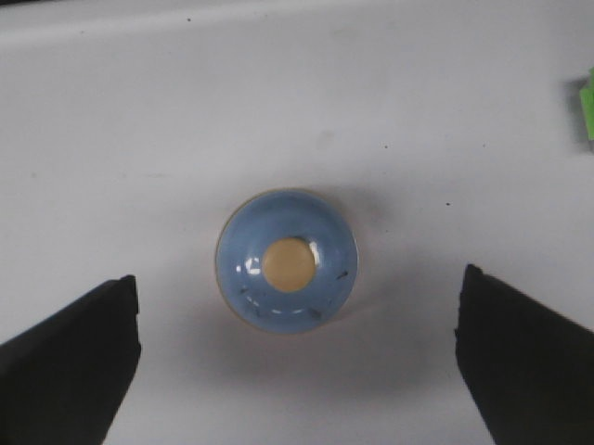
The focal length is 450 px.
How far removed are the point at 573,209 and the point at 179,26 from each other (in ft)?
0.695

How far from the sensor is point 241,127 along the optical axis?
8.70 inches

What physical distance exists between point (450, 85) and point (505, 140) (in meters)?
0.038

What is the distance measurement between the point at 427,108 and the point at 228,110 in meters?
0.098

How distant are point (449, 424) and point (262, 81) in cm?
18.3

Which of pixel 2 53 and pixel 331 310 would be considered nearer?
pixel 331 310

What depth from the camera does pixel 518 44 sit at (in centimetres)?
23.1

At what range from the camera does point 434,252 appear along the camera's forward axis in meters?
0.218

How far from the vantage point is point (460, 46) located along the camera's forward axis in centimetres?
23.0

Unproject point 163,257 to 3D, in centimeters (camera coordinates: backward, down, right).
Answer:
(-21.2, 2.6, -6.2)

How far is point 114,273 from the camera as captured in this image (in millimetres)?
209

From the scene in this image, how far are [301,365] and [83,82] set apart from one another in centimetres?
16.9

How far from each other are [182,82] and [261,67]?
3.9 centimetres

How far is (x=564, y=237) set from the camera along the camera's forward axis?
221 mm

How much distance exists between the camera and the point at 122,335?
97 mm

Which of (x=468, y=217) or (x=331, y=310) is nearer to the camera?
(x=331, y=310)

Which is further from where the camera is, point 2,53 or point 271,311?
point 2,53

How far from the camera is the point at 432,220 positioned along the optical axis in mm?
220

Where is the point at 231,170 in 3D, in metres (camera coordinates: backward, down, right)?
(-0.219, -0.015, -0.032)

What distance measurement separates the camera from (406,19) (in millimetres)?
231

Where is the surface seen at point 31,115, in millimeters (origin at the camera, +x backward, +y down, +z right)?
(-217, -41, -126)
